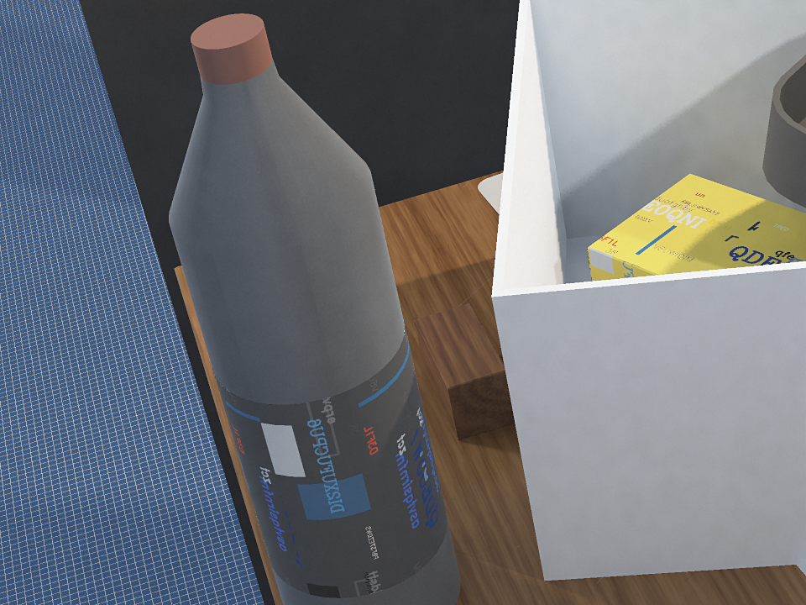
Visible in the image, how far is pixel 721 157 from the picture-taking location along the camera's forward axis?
1087 millimetres

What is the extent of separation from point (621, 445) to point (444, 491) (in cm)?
14.8

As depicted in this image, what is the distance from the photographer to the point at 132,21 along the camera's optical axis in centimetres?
139.2

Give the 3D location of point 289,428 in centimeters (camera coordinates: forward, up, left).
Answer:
(79.6, -5.4, 4.9)

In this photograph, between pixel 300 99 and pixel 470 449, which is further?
pixel 470 449

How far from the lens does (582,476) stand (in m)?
0.853

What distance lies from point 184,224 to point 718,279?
0.227 metres

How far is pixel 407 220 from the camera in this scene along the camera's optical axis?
118.7 cm

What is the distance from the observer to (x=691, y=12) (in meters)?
1.035

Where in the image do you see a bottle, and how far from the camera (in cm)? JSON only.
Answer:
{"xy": [307, 338], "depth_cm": 76.8}

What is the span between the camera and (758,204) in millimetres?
1007

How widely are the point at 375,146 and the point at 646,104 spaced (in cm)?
46.0

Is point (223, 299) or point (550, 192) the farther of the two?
point (550, 192)

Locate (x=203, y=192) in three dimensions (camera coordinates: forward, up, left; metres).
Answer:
(0.749, 0.045, 0.081)

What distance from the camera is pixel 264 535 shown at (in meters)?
0.863

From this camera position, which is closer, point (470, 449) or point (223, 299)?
point (223, 299)

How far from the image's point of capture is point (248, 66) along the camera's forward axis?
730 mm

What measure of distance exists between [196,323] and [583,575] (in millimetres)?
345
